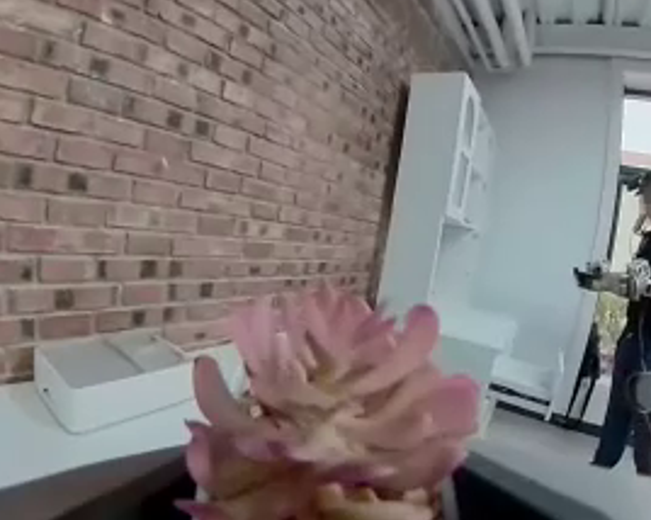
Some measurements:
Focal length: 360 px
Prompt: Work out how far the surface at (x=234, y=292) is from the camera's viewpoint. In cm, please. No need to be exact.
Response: 105

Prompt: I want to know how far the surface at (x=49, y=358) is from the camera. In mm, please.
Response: 560

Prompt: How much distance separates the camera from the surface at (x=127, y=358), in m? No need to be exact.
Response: 0.64

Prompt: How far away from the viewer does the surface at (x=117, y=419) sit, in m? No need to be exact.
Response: 0.55

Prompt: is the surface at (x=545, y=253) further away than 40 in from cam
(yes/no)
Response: Yes

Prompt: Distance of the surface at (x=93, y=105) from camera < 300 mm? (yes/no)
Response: No

